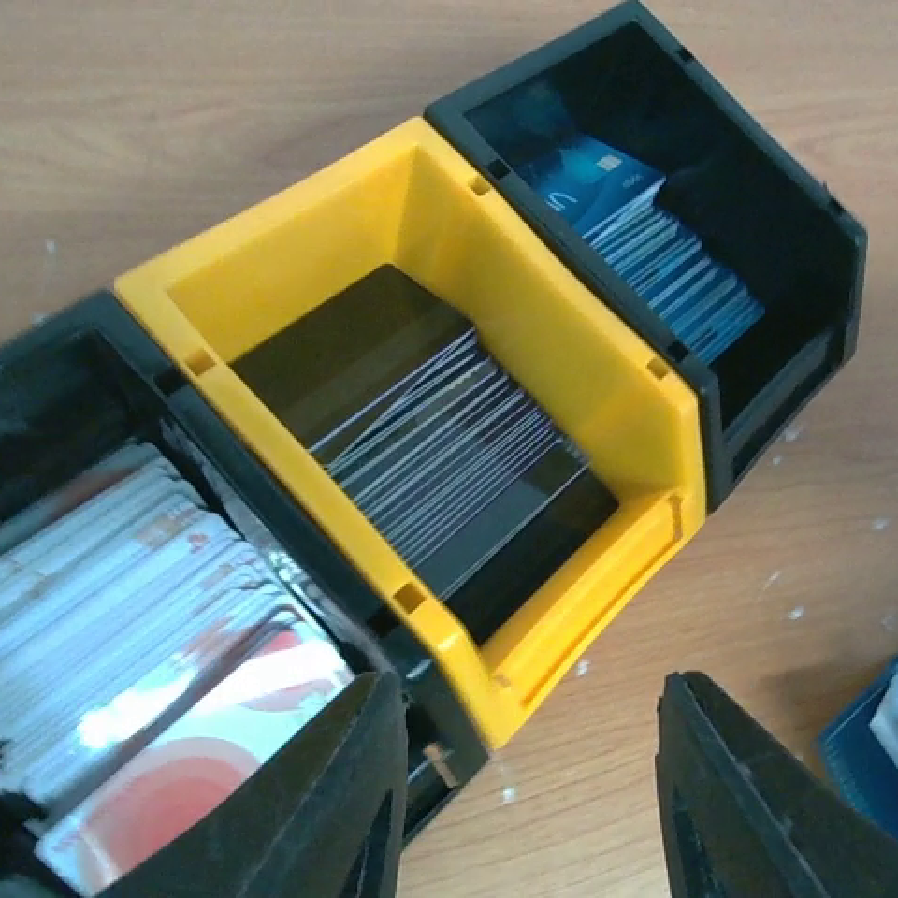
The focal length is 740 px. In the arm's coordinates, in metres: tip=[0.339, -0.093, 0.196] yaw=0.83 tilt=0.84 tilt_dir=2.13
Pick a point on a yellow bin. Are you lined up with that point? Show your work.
Yellow bin: at (403, 204)
Where the gripper would land if lowered straight down: (403, 726)
Gap right in the picture: about -0.010 m
Gap up in the picture: about 0.187 m
Picture right, in the arm's axes = (cos(yaw), sin(yaw)) = (cos(0.83), sin(0.83)) = (0.675, 0.738)
Picture up, in the arm's axes = (-sin(yaw), cos(yaw)) = (-0.738, 0.675)
Move = gap right * picture right + gap up * picture up = -0.010 * (0.675, 0.738) + 0.187 * (-0.738, 0.675) = (-0.145, 0.119) m
Goal = tip + move = (0.339, -0.093) + (-0.145, 0.119) = (0.194, 0.026) m
Length of the move = sqrt((-0.145)^2 + 0.119^2) = 0.188 m
Lined up (within 0.02 m)? 0.188 >= 0.02, so no
